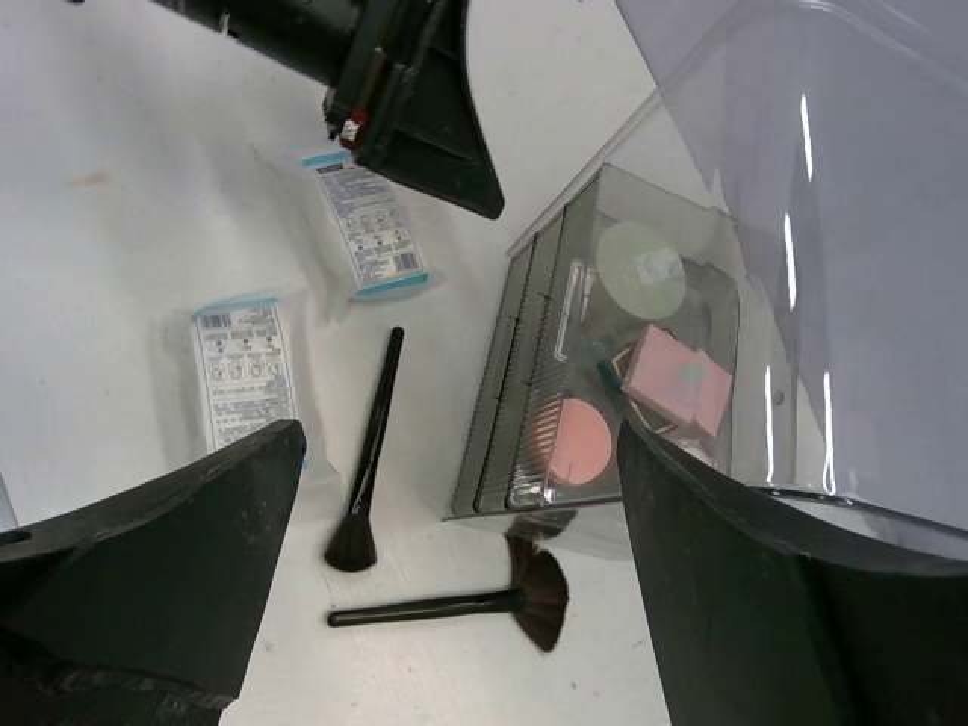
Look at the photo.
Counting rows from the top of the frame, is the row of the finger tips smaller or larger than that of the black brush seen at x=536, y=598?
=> smaller
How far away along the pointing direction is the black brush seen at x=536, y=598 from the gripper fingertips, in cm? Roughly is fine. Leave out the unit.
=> 8
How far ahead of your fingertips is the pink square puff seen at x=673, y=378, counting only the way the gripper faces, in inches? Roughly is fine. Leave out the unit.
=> 7
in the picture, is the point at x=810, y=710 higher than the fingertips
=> no
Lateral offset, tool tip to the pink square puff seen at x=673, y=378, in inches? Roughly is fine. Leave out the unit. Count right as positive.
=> +5
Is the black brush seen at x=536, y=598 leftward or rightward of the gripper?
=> right
